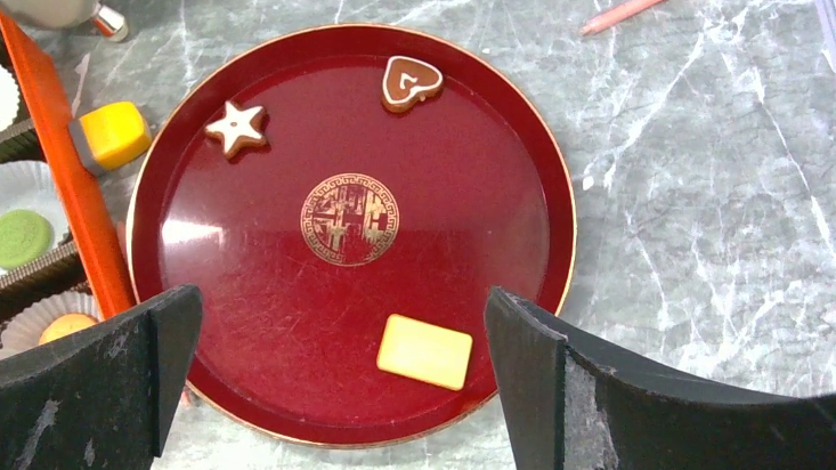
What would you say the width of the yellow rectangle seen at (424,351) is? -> 3.5 cm
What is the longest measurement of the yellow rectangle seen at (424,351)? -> 5.5 cm
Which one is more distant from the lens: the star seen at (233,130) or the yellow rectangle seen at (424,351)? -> the star
